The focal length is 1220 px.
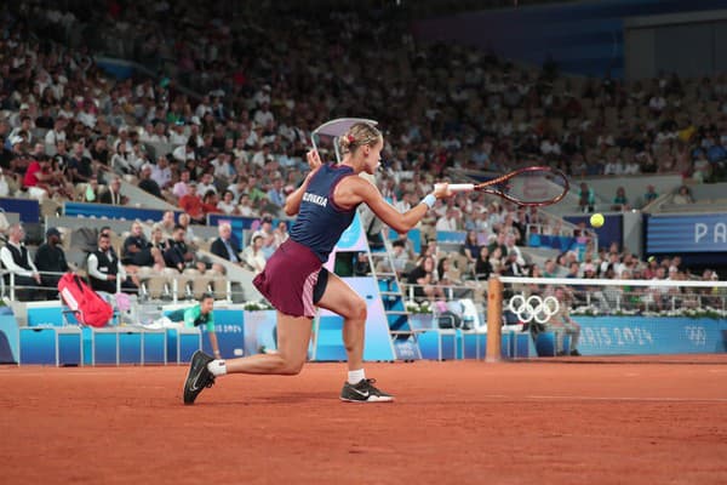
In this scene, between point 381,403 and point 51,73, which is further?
point 51,73

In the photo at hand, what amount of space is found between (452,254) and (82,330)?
1019 centimetres

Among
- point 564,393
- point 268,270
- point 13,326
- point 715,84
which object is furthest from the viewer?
point 715,84

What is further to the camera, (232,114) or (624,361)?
(232,114)

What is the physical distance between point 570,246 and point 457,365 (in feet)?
46.8

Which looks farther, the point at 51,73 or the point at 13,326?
the point at 51,73

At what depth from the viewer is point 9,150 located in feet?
69.2

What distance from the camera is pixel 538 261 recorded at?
1144 inches

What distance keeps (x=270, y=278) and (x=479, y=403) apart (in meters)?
1.83

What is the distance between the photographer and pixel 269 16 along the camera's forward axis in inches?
1474

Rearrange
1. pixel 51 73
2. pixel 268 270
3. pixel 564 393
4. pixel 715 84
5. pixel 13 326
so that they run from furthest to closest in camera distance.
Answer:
pixel 715 84 > pixel 51 73 > pixel 13 326 > pixel 564 393 > pixel 268 270

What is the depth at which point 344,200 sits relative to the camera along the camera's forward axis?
28.8 ft

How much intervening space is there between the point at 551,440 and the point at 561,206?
2944cm

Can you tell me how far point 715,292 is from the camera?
26531 mm

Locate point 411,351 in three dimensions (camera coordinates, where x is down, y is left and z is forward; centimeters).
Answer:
(173, -77, 1955)

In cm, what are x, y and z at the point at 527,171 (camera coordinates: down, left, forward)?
(-64, -148, 1103)

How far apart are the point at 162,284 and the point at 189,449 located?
46.4ft

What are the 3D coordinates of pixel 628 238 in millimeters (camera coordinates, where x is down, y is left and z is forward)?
(-119, -7402, 34188)

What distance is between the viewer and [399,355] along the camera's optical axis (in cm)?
1928

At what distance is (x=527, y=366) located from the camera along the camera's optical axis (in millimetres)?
17719

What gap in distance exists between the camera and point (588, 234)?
32.9 m

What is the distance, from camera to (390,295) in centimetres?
1914

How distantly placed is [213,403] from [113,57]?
2154cm
